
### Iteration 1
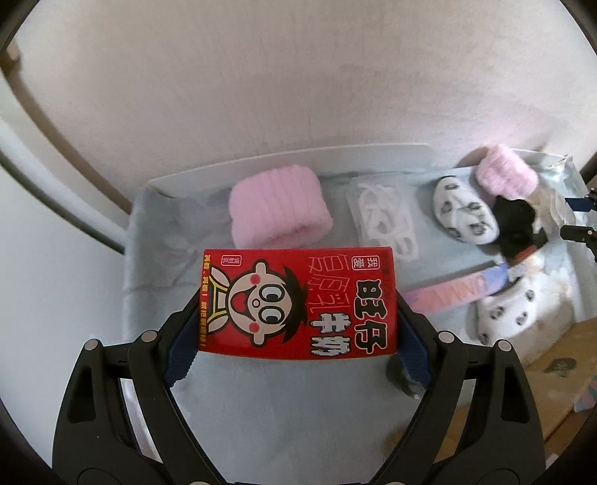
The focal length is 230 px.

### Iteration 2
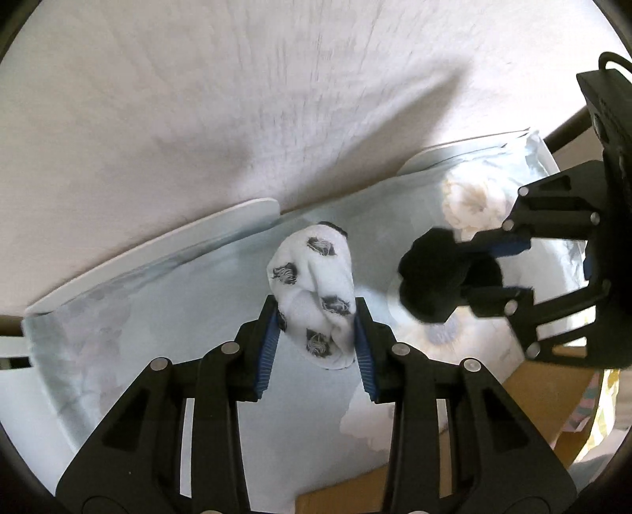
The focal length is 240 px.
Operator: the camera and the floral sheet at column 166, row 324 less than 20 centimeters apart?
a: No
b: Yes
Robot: b
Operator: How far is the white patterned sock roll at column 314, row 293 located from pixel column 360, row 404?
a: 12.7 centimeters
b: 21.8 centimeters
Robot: a
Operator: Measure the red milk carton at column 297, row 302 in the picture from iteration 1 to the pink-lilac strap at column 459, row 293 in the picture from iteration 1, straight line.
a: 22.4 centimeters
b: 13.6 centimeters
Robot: b
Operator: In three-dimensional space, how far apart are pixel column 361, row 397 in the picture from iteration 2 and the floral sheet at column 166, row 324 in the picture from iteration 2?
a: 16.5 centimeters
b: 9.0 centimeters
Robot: a
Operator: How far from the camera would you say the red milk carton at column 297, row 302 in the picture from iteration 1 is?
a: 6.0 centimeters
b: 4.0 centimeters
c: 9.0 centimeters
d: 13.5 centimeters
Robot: c
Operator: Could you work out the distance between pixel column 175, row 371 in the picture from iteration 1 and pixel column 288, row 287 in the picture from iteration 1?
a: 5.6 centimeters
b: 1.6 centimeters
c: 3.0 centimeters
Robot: a
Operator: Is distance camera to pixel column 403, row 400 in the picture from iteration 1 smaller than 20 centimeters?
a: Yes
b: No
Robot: a
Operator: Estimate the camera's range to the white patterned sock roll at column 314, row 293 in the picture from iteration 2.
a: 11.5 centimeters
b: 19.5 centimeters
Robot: a
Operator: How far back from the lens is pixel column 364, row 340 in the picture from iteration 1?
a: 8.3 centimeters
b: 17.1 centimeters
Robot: a
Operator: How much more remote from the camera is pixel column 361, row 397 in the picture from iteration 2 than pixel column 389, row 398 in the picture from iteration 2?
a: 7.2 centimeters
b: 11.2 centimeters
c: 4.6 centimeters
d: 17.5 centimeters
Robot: b
